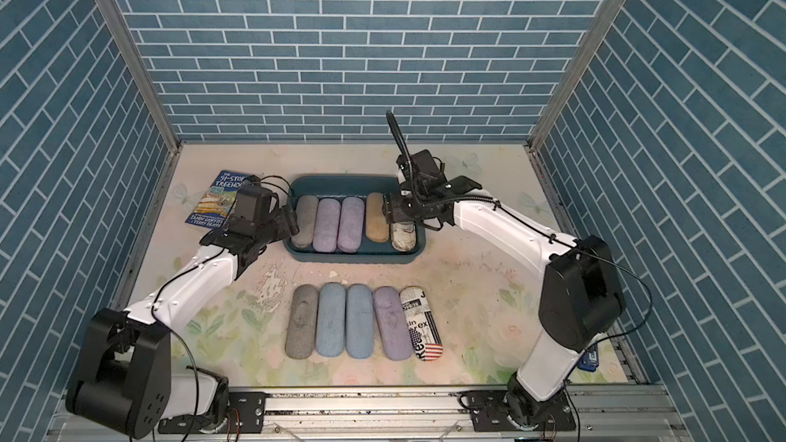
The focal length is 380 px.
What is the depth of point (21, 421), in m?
0.673
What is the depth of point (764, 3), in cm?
59.0
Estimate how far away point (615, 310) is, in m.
0.499
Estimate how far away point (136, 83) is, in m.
1.058
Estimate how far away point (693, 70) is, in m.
0.718
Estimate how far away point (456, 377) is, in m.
0.801
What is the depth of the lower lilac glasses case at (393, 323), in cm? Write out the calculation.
Real size ≈ 16.3 cm
Opposite edges: (387, 285), (399, 361)
Apparent size = √((399 - 387)² + (361 - 285)²) = 77 px
Distance = focal length · real size / apparent size = 380 · 16.3 / 77 = 80.4 cm
